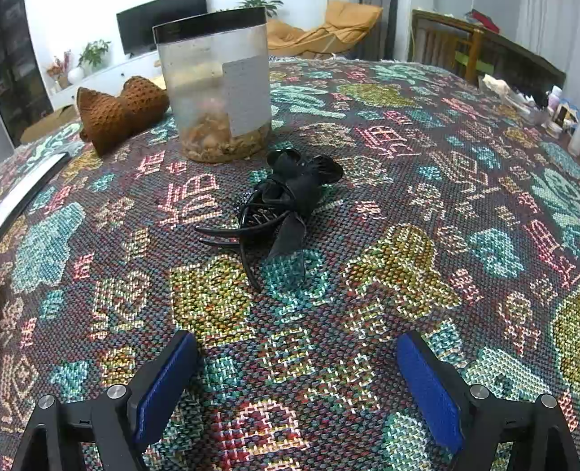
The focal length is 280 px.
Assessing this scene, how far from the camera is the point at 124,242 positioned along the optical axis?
0.16m

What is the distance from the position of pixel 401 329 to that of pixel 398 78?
43.3 centimetres

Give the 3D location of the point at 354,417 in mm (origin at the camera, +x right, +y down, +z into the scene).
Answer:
(25, 70, 89)

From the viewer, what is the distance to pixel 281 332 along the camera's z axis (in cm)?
11.6

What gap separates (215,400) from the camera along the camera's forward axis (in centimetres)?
9.7

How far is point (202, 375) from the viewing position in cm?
10.4

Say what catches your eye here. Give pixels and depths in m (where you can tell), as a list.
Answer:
- black lid (211,24)
- black bow hair clip (288,199): 0.145 m
- woven cloth (387,276): 0.131 m

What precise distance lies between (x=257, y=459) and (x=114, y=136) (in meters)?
0.31

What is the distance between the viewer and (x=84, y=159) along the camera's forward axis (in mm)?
254

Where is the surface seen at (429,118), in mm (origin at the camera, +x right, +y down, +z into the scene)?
(161, -140, 272)

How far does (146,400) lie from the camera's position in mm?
62

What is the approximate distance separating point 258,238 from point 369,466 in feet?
0.40

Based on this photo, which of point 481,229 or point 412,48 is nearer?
point 481,229

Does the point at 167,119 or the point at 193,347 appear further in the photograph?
the point at 167,119

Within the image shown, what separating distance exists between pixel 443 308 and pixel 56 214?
0.31 m

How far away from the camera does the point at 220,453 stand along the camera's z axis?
81 millimetres

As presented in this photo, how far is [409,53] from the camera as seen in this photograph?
1.79 m

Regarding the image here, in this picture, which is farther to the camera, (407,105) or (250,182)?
(407,105)
